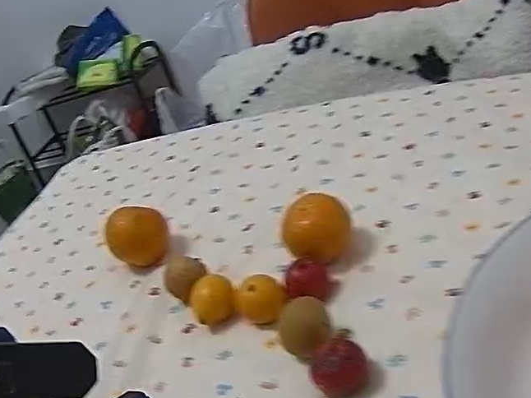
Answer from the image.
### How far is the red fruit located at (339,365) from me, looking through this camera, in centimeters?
approx. 25.6 cm

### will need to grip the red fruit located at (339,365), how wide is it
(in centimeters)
approx. 2.7 cm

